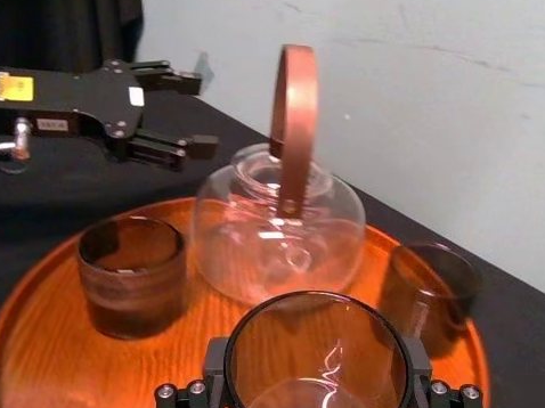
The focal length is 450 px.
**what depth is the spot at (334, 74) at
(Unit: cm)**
55 cm

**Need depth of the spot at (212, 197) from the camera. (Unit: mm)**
339 mm

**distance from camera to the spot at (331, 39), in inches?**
21 in

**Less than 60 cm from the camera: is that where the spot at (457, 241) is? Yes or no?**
Yes

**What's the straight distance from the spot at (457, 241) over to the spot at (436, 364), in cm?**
19 cm

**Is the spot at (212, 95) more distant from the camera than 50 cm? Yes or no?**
Yes

